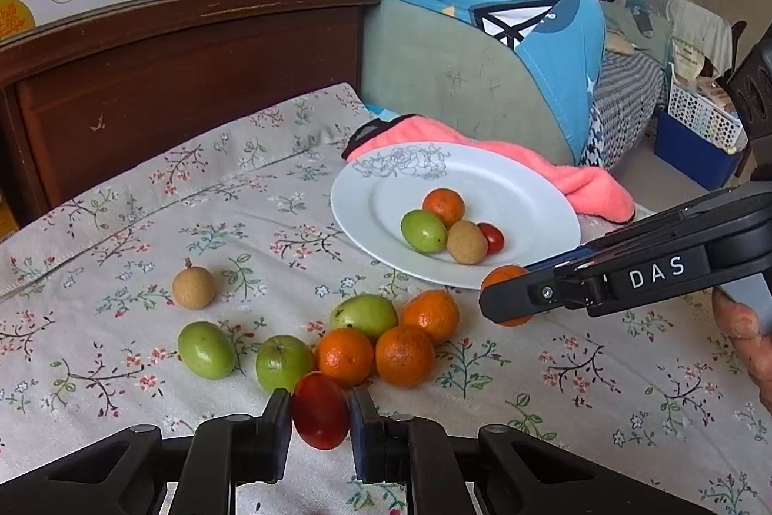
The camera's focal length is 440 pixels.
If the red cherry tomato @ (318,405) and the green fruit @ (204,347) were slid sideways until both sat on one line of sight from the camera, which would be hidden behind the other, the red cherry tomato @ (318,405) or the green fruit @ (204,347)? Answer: the green fruit
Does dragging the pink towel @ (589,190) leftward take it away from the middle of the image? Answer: no
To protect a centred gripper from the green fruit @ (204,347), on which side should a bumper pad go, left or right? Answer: left
